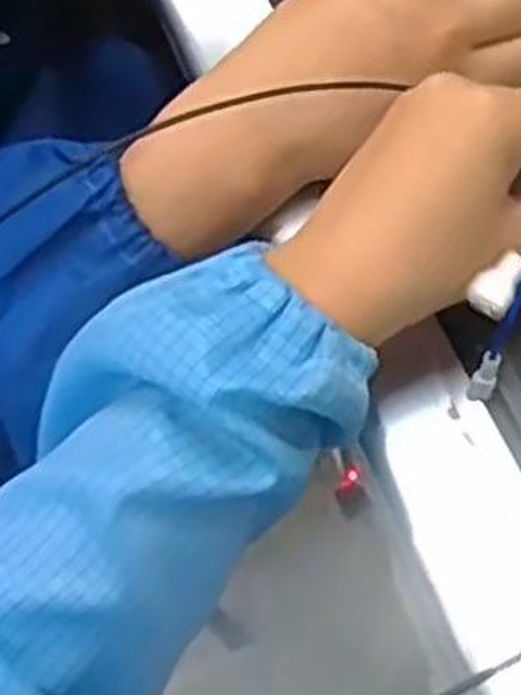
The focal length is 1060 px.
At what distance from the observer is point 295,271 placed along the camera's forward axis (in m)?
0.353

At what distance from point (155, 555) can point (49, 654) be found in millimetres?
43

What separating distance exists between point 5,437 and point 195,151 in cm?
13.4

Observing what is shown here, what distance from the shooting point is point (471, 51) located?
40.1 cm

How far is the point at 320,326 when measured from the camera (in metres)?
0.338

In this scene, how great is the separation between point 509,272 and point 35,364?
21.9cm

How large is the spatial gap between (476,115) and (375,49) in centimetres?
7.5

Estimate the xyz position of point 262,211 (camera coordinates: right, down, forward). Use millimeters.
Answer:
(1, -56, 433)

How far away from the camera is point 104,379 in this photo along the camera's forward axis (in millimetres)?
375

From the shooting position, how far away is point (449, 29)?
0.391m

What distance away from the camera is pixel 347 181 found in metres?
0.363

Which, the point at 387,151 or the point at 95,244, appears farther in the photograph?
the point at 95,244

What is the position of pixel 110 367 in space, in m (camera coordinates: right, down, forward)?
(-0.051, 0.006, 0.372)

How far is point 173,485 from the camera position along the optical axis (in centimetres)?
33.9

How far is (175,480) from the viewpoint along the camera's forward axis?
33.9 centimetres

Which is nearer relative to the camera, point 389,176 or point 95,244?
point 389,176

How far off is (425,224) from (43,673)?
18.5 centimetres

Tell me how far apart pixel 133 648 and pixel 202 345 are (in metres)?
0.110

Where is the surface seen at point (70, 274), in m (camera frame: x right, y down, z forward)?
(-0.073, -0.029, 0.419)

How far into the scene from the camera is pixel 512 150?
1.103ft
